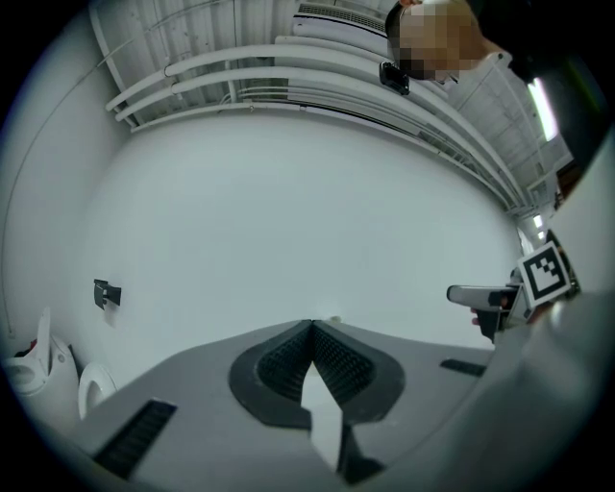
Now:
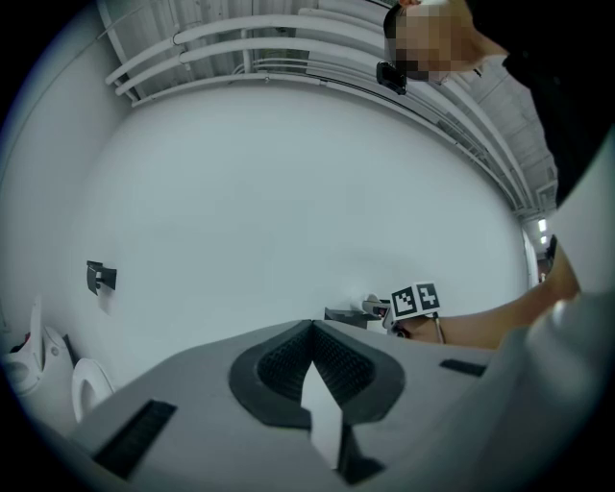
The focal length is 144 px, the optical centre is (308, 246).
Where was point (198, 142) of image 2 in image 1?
[189, 174]
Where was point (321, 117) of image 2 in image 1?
[299, 144]
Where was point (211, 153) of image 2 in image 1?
[200, 184]
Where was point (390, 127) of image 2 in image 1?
[368, 146]
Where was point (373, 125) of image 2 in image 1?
[350, 146]
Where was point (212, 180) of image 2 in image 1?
[200, 210]
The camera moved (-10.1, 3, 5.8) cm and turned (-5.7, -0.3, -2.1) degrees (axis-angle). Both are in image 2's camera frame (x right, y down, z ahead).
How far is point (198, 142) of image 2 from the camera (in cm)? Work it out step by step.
In image 1: (189, 174)
Lens distortion: too large to triangulate
Depth ≈ 53.9 cm
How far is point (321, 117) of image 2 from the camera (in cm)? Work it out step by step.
In image 1: (299, 144)
Lens distortion: too large to triangulate
Depth ≈ 68.1 cm
